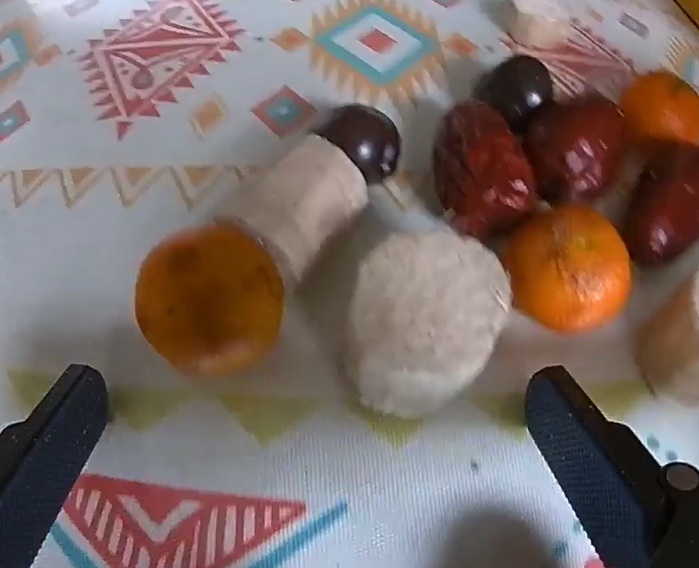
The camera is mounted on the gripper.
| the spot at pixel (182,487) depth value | 10.4 cm |
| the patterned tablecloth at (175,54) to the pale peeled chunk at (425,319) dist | 15.2 cm |
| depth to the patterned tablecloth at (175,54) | 17.4 cm |
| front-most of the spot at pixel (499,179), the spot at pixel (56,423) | The spot at pixel (56,423) |
